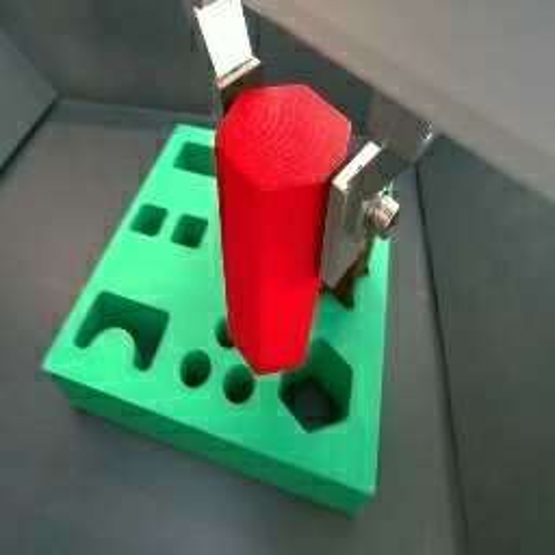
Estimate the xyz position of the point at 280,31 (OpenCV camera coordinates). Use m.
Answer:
(0.011, -0.218, 0.397)

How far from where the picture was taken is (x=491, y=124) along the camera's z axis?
62 mm

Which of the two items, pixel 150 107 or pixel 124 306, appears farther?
pixel 150 107

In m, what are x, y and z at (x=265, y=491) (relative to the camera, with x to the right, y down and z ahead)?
(-0.004, 0.116, 0.243)

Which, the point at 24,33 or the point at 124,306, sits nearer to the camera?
the point at 124,306

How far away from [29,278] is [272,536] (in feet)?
0.95

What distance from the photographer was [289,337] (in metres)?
0.17

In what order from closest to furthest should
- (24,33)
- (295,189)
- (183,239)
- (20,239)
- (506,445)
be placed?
(295,189) < (506,445) < (183,239) < (20,239) < (24,33)

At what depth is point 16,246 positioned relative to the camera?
348 millimetres

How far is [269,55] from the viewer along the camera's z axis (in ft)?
1.35

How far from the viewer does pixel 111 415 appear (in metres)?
0.25

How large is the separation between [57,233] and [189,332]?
0.695ft

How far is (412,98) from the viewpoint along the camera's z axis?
70 mm

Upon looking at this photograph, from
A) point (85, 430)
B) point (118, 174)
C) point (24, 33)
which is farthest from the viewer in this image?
point (24, 33)

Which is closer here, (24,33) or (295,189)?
(295,189)

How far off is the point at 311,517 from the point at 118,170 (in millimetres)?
352

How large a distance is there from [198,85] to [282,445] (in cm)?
36.8

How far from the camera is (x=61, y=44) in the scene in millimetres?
440

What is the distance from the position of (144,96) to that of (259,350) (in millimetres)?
396

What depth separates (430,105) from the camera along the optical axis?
68mm

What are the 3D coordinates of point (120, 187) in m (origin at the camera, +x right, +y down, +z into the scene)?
(-0.176, -0.079, 0.392)

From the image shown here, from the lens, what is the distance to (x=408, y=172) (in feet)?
1.35

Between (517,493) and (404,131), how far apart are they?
21.2cm
